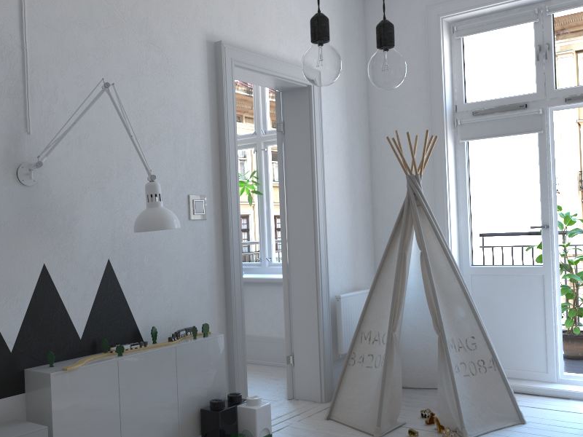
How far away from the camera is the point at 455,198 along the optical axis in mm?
4563

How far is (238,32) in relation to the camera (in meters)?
3.70

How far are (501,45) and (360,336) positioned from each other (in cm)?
221

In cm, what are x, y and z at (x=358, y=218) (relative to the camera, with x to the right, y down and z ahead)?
(48, 0, 468)

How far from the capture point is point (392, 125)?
4.75m

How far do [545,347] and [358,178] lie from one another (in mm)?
1718

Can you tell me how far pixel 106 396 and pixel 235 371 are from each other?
0.94 metres

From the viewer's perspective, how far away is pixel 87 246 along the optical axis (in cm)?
282

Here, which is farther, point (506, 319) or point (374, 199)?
point (374, 199)

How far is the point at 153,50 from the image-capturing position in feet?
10.4

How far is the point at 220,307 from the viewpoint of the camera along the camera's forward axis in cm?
348

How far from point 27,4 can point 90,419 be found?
1693 millimetres

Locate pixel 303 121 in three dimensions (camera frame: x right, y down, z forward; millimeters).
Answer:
(79, -629, 4223)

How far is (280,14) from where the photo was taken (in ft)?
13.2

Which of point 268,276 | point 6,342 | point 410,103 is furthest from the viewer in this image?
point 268,276

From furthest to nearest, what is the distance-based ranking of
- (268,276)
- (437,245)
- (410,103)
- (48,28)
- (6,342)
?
(268,276) > (410,103) > (437,245) > (48,28) > (6,342)

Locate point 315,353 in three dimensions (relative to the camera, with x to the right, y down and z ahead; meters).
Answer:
(0.16, 0.88, 4.18)

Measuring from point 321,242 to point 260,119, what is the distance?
2050 mm

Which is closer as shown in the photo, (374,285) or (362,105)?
(374,285)

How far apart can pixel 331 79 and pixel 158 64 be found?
221 cm

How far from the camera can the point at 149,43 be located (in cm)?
316

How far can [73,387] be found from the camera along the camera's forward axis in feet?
8.30

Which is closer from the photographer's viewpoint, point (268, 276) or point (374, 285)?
point (374, 285)
